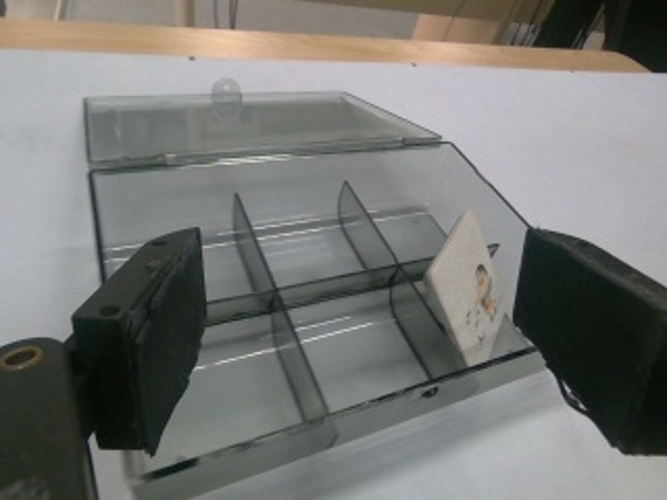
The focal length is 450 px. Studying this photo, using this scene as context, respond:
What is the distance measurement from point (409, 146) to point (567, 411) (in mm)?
145

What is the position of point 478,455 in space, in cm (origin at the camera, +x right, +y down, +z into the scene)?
(5.6, 8.0, 17.8)

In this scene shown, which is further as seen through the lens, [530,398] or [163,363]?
[530,398]

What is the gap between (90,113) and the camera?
271mm

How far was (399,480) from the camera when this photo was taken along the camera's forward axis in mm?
165

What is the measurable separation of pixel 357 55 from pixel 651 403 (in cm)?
44.5

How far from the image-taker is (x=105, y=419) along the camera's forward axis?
6.6cm

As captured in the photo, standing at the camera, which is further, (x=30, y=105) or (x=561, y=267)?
(x=30, y=105)

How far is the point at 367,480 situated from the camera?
162 millimetres

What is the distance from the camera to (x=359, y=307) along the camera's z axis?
211 millimetres

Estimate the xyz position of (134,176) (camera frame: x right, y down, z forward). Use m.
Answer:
(-0.082, -0.031, 0.183)

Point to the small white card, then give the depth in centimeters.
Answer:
[467,286], 19.3 centimeters

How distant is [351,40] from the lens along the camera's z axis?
48.1cm

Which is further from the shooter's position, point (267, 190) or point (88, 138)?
point (88, 138)

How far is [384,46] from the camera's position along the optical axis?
487 millimetres

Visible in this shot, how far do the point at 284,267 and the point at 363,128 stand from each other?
145mm

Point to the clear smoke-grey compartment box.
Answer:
[290, 303]

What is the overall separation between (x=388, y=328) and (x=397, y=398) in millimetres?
70

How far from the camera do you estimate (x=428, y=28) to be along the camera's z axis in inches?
72.75
